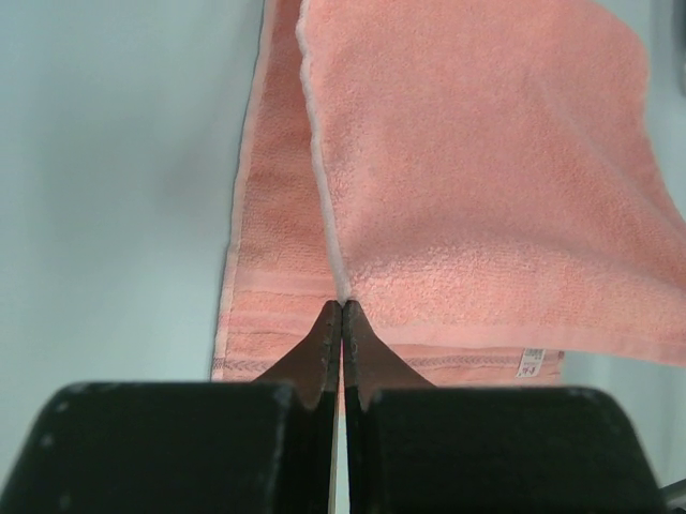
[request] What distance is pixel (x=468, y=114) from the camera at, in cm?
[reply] 27.1 cm
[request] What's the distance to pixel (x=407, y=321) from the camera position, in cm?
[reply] 18.9 cm
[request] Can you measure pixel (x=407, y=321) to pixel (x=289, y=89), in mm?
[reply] 173 mm
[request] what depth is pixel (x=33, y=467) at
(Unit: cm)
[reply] 3.1 cm
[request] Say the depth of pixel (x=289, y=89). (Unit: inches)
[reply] 10.7 in
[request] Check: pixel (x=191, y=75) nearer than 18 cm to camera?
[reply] nope
